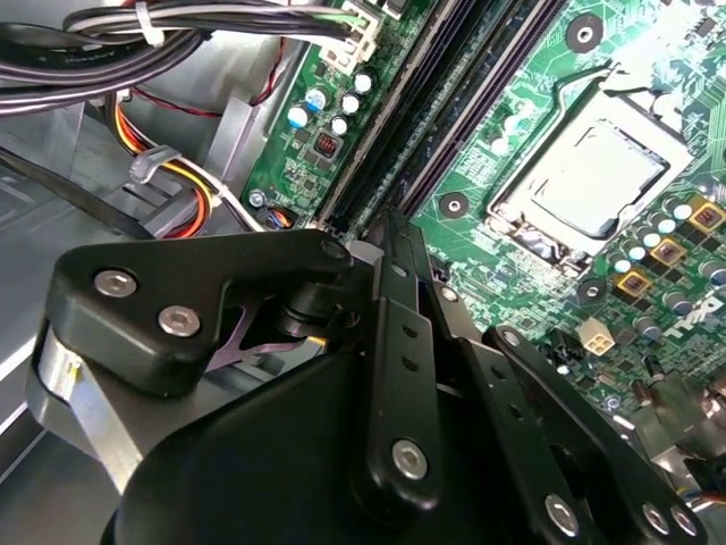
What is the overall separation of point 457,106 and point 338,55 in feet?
0.154

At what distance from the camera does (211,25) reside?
11.7 centimetres

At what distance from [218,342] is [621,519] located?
0.248ft

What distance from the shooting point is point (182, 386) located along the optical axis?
72mm

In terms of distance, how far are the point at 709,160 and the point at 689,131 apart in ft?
0.051

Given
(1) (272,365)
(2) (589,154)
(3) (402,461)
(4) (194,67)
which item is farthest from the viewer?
(1) (272,365)

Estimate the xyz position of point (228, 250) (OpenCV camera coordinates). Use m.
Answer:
(-0.029, -0.004, 0.097)

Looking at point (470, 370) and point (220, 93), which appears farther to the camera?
point (220, 93)

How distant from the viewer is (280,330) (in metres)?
0.113

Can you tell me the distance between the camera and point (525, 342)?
124 millimetres

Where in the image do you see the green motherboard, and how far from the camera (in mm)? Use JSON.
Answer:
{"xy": [545, 68], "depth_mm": 158}

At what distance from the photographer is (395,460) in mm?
63

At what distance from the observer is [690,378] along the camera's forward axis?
0.718ft

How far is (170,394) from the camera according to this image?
0.073 meters

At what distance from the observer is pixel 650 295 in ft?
0.653

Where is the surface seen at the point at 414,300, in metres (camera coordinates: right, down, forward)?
(0.013, 0.008, 0.113)

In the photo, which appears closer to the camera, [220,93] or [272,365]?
[220,93]

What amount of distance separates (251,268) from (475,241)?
12.5 cm
